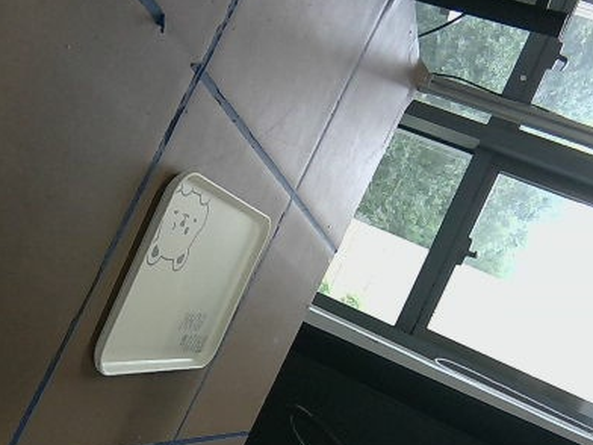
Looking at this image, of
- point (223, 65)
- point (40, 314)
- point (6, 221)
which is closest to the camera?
point (6, 221)

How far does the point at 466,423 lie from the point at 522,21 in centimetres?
125.9

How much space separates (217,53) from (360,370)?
161.7 cm

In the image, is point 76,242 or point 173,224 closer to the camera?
point 76,242

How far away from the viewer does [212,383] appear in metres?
1.03

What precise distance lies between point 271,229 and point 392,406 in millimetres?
1269

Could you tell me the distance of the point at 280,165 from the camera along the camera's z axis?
936 mm

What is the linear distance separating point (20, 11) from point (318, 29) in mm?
497

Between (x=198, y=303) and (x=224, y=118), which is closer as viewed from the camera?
(x=224, y=118)

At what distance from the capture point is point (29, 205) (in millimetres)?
498

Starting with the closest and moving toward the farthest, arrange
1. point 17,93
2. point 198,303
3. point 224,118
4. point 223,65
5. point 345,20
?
point 17,93 → point 223,65 → point 224,118 → point 198,303 → point 345,20

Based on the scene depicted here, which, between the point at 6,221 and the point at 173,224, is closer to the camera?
the point at 6,221

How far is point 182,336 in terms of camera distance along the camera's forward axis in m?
0.85

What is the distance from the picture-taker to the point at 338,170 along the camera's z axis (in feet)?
3.90

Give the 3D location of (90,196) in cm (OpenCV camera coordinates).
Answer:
(-16.6, -2.1, 56.3)

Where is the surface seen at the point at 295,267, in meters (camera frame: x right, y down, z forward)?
(-0.001, 0.076, 1.193)

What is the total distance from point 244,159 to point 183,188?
0.13 m

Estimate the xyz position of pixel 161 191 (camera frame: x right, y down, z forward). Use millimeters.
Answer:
(-128, -29, 666)

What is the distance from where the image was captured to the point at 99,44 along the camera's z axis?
506mm

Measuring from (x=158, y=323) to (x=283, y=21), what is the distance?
1.162 ft

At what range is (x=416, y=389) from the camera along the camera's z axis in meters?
2.10

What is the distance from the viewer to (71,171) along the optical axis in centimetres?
53.1

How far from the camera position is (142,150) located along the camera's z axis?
61.2cm
